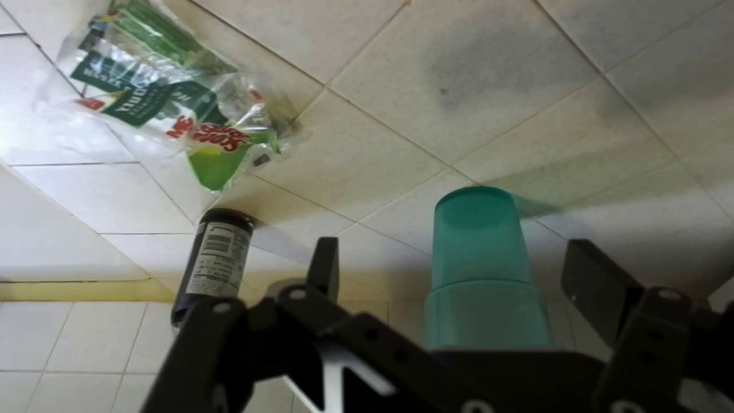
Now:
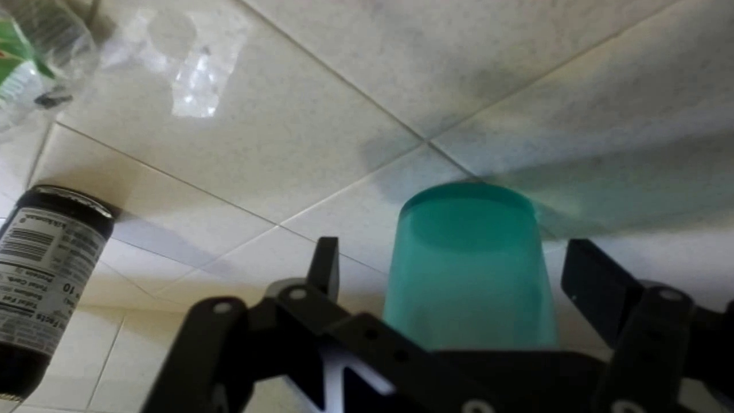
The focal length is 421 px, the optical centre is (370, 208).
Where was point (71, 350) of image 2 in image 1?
hidden
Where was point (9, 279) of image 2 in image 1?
[214, 263]
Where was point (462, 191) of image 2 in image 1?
[471, 191]
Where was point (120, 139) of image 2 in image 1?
[278, 178]
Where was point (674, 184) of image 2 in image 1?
[586, 178]
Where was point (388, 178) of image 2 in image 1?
[428, 187]
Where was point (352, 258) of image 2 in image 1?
[402, 242]
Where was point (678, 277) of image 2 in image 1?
[611, 236]
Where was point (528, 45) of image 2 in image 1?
[497, 121]
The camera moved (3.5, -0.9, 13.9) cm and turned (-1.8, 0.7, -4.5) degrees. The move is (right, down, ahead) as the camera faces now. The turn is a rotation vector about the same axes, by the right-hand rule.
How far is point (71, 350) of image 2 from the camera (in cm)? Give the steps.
Match in image 1: hidden, so can't triangulate
Depth by eye ≈ 40.6 cm
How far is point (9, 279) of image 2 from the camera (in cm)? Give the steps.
Match in image 1: (214, 263)
Lens distortion: small
Corrected for the turn = (214, 263) rotated by (1.8, -0.7, 4.5) degrees = (205, 237)
Parallax in x = 205 − 9 = 196 px
Pixels from centre = 205 − 370 = -165 px
Depth = (focal length × move right − pixels from centre × move ahead) / parallax = (421 × 3.5 − (-165) × 13.9) / 196 = (1473.5 − (-2293.5)) / 196 = 3767 / 196 = 19.2 cm
